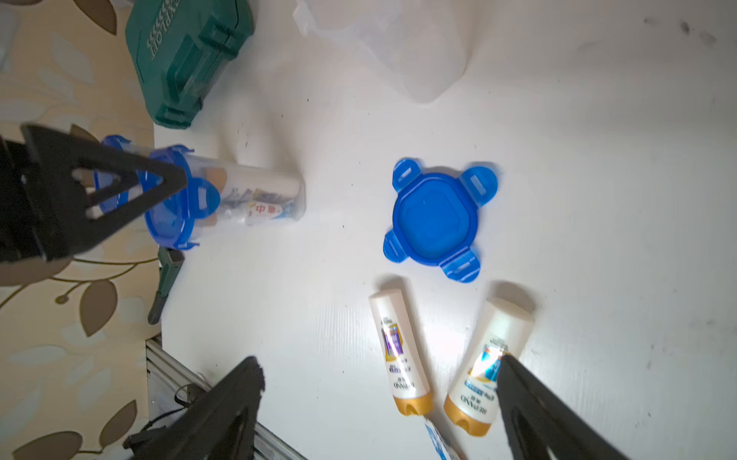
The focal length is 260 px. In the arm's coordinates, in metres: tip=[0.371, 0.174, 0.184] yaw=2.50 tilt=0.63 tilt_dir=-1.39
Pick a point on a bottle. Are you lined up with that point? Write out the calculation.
Bottle: pixel (500, 337)
Going straight down, the gripper lands at: (461, 274)
Error right in the image ≈ 0.034 m
Error up in the image ≈ -0.042 m
Image right, in the arm's axes = (cos(yaw), sin(yaw)) = (cos(2.50), sin(2.50)) = (-0.801, 0.598)
Image up, in the arm's axes = (-sin(yaw), cos(yaw)) = (-0.598, -0.801)
Move = error right × image right + error up × image up = 0.034 × (-0.801, 0.598) + (-0.042) × (-0.598, -0.801) = (-0.002, 0.054) m
Target = tip + move = (0.371, 0.174) + (-0.002, 0.054) = (0.369, 0.228) m
Distance to move = √((-0.002)² + 0.054²) = 0.054 m
Lined up (within 0.02 m)? 0.054 ≥ 0.02, so no
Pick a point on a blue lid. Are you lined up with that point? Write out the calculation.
Blue lid: pixel (438, 203)
Going straight down, the gripper lands at: (461, 274)
Error right in the image ≈ -0.022 m
Error up in the image ≈ 0.062 m
Image right, in the arm's axes = (cos(yaw), sin(yaw)) = (cos(2.50), sin(2.50)) = (-0.801, 0.598)
Image up, in the arm's axes = (-sin(yaw), cos(yaw)) = (-0.598, -0.801)
Move = error right × image right + error up × image up = -0.022 × (-0.801, 0.598) + 0.062 × (-0.598, -0.801) = (-0.019, -0.063) m
Target = tip + move = (0.371, 0.174) + (-0.019, -0.063) = (0.352, 0.111) m
Distance to move = √((-0.019)² + (-0.063)²) = 0.066 m
Lined up (within 0.02 m)? 0.066 ≥ 0.02, so no
